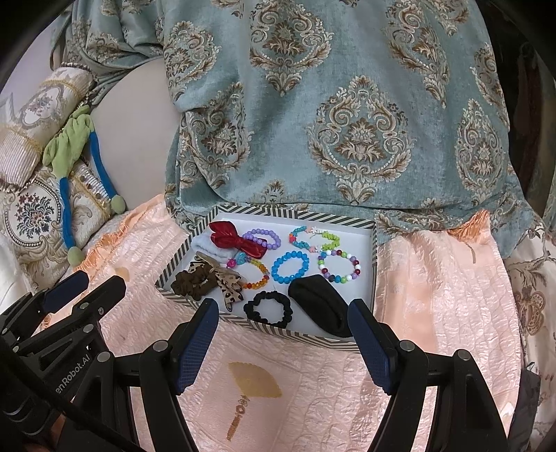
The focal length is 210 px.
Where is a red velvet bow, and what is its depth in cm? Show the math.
Pixel: (236, 238)
Opposite edges: (208, 225), (261, 257)
Size in the image = √((261 − 208)² + (257 − 225)²) = 62 px
True size ≈ 11.1 cm
Depth = focal length × true size / size in the image = 210 × 11.1 / 62 = 37.6 cm
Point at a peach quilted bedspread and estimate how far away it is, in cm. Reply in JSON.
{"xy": [434, 278], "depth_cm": 27.9}
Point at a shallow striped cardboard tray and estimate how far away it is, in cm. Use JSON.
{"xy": [373, 243], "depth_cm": 32.9}
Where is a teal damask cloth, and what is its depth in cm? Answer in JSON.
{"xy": [347, 104], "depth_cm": 34.1}
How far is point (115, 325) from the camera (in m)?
0.263
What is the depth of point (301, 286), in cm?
27.9
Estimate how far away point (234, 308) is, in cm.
30.4
